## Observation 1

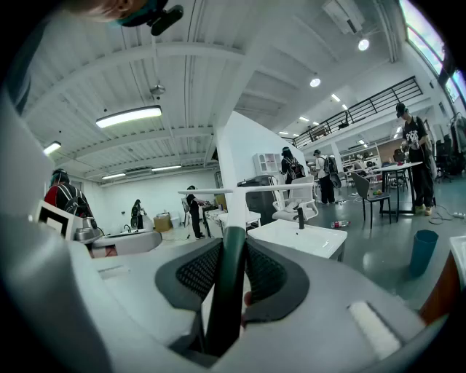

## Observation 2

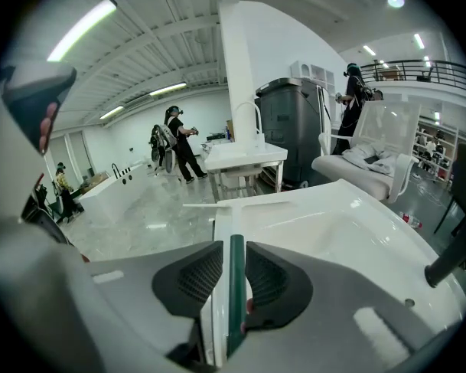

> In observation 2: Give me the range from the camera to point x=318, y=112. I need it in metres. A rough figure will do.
Roughly 0.8 m
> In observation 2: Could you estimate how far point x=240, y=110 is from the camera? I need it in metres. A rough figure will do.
Roughly 1.1 m
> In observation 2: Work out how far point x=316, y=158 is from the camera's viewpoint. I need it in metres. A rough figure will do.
Roughly 0.7 m
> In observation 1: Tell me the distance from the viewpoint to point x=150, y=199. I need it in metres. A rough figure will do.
Roughly 4.4 m
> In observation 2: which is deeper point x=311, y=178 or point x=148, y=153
Point x=148, y=153
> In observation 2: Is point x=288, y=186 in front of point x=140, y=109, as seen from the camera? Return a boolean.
True
